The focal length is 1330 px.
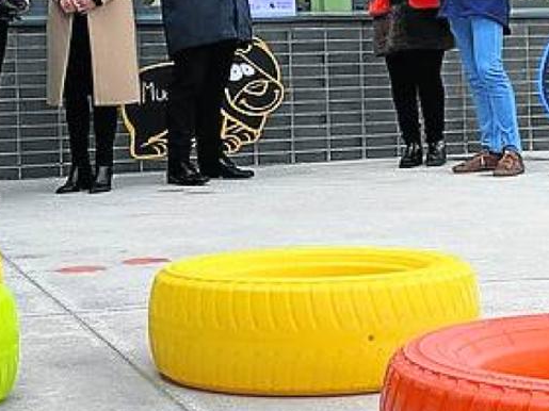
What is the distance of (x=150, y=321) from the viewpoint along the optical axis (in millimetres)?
2565

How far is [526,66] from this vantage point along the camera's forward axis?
9406 mm

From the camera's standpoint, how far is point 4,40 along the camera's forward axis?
6.70 meters

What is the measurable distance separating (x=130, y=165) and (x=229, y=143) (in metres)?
0.68

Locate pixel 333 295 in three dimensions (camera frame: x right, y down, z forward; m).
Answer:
(0.10, 0.16, 2.39)

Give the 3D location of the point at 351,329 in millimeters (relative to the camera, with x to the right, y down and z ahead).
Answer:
(134, 218, 2357)

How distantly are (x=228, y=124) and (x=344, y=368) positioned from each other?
630 centimetres

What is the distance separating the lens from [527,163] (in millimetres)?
8010

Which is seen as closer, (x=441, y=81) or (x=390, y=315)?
(x=390, y=315)

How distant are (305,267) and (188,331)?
1.62 ft

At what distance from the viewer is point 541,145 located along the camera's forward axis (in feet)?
31.1

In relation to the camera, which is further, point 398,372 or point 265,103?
point 265,103

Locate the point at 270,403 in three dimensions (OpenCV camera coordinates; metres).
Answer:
(-0.01, 0.35, 2.36)

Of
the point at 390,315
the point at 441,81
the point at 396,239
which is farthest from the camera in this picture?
the point at 441,81

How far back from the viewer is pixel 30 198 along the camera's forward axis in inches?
258

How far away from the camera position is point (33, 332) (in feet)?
9.98

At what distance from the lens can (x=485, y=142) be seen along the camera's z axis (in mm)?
7346

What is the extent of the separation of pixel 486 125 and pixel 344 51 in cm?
186

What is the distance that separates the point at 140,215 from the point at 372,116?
3714mm

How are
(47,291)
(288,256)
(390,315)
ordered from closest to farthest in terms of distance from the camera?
(390,315) < (288,256) < (47,291)

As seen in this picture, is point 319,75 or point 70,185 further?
point 319,75

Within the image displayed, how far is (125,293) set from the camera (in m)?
3.54

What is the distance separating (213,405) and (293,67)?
6.50 meters
